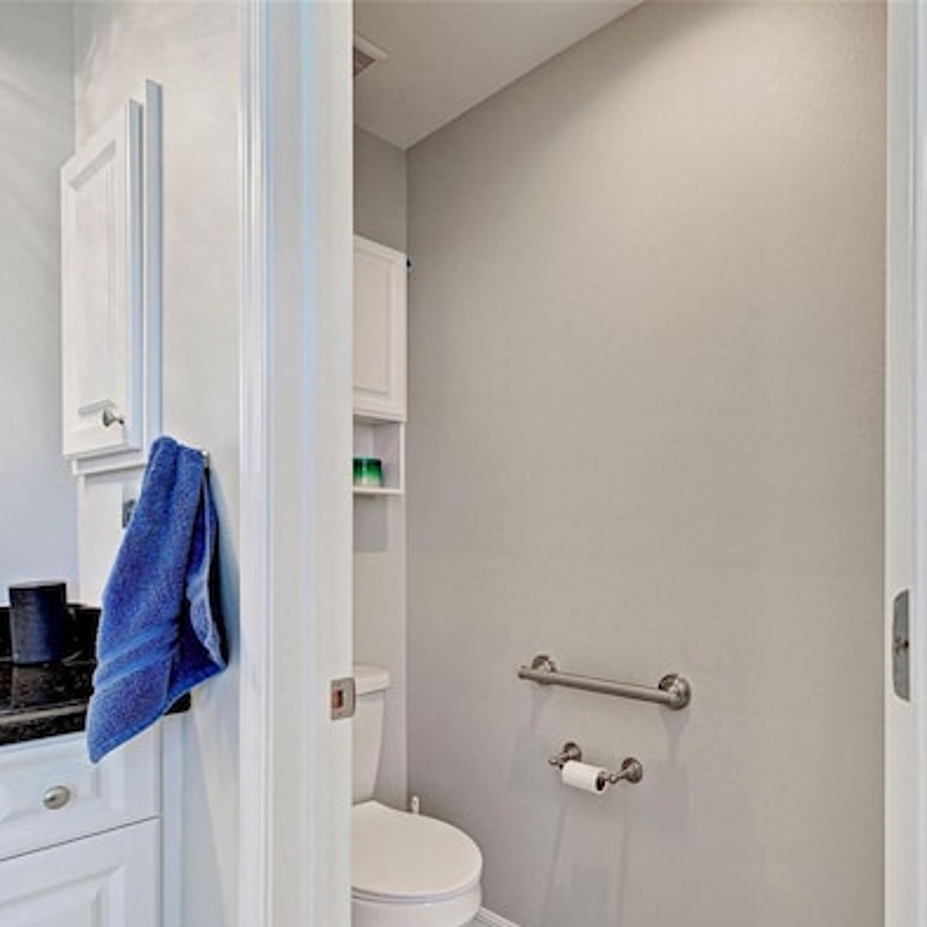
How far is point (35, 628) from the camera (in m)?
1.521
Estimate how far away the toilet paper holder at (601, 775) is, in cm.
182.7
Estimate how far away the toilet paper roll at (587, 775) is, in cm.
182.3
